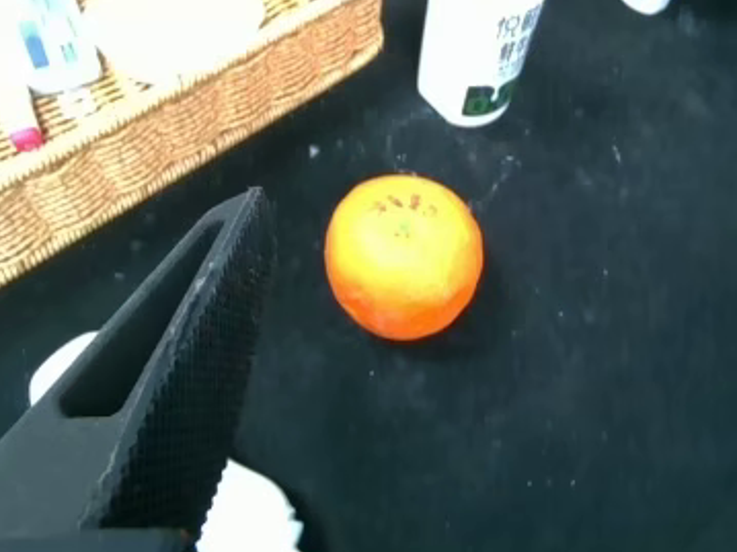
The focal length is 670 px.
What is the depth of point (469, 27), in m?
0.330
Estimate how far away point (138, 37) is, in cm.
35.6
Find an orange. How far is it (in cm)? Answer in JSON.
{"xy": [405, 257], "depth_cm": 27.7}
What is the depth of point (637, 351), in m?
0.344
